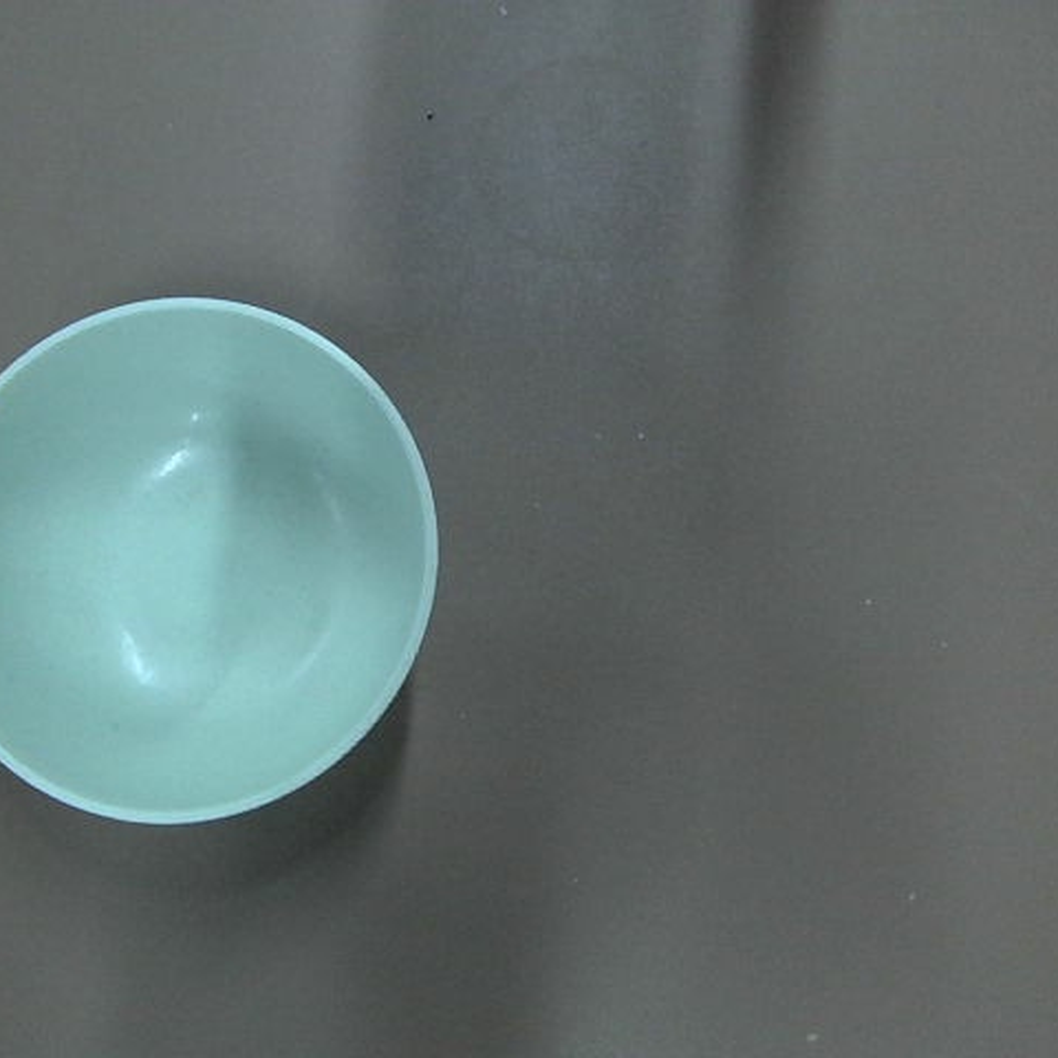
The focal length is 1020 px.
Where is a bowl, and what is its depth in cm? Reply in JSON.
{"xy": [177, 538], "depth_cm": 31.1}
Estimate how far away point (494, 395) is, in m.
0.32
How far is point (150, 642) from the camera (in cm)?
30.6
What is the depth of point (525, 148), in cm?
32.6
